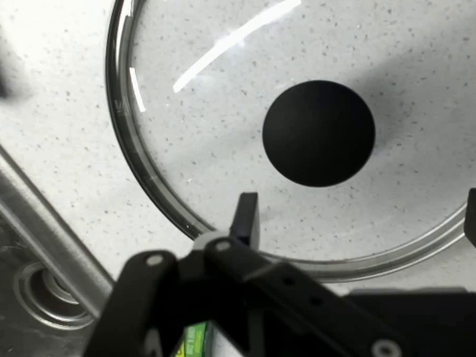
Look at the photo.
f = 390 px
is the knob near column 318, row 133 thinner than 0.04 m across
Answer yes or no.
no
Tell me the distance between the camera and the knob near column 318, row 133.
0.196 m, roughly.
